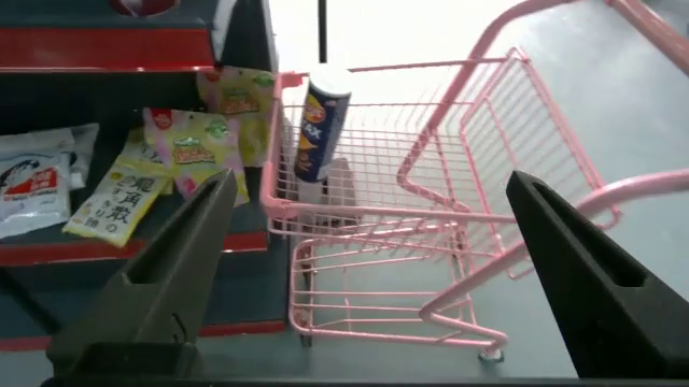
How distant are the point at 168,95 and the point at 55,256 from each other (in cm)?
38.7

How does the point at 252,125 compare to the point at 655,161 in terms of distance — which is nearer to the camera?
the point at 252,125

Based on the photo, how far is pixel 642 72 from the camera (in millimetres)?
2102

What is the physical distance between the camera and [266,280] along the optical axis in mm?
1039

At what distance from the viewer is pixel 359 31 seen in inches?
85.16

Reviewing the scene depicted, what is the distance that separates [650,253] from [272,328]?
1474 mm

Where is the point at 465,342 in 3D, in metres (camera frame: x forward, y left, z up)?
(1.066, -0.375, -0.443)

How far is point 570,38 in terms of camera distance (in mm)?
2294

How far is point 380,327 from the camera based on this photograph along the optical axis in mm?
1115

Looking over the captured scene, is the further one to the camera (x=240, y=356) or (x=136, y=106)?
(x=240, y=356)

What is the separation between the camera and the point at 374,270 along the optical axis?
1230 mm

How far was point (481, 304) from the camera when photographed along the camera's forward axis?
121.9 centimetres

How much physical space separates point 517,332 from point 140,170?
3.990 feet

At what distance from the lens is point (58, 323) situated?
3.111 ft

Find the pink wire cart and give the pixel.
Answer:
(432, 219)

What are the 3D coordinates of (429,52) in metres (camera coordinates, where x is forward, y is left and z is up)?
(2.094, -0.521, 0.866)

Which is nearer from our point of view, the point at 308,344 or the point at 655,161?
the point at 308,344

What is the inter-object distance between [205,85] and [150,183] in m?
0.228
